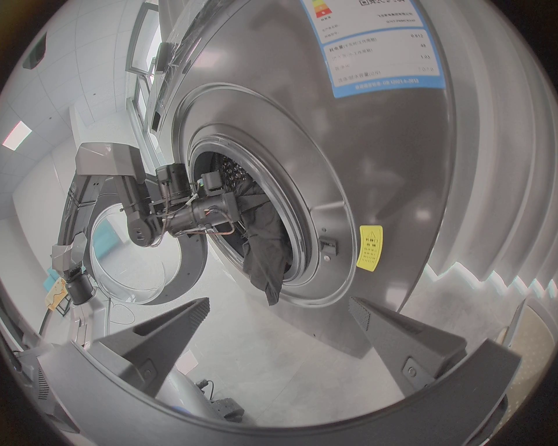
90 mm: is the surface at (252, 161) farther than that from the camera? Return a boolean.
true
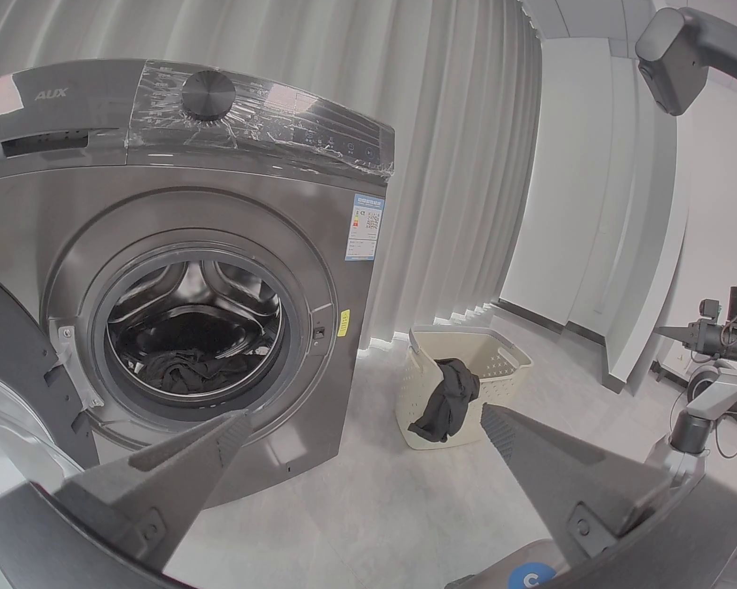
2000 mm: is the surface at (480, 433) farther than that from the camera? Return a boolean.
false
